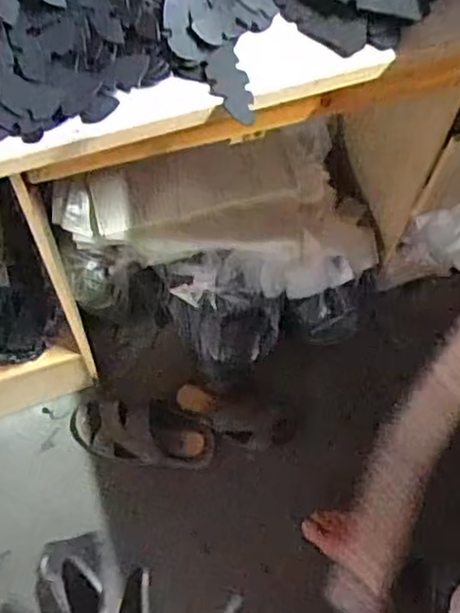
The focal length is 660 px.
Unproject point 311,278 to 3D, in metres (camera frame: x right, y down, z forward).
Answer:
(0.144, -0.049, 1.158)

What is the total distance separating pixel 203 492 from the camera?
120.3 centimetres

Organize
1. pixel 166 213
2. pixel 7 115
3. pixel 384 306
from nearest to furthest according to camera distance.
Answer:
pixel 7 115
pixel 166 213
pixel 384 306

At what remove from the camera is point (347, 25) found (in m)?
0.702

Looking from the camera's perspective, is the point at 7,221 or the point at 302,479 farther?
the point at 302,479

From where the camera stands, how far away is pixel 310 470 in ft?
3.915

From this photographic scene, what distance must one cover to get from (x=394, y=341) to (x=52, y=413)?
2.210 ft

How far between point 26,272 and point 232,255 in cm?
33.8

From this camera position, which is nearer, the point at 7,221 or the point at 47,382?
the point at 7,221

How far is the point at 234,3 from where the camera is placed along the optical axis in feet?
2.284

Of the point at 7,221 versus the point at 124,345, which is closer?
the point at 7,221

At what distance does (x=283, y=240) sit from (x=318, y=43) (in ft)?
1.431

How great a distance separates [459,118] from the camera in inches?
35.86

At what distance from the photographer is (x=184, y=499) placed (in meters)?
1.204

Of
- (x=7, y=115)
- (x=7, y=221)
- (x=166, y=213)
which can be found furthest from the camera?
(x=166, y=213)

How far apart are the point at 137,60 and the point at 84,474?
2.655 feet

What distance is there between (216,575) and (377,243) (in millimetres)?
653

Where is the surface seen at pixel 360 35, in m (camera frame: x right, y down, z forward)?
(0.138, -0.286, 0.702)

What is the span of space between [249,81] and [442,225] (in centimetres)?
56.6

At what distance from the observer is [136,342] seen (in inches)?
51.13

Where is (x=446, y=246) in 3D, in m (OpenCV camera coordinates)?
(0.383, -0.105, 1.174)

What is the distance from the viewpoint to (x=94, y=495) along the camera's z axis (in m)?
1.199

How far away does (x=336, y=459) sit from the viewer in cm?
119.0
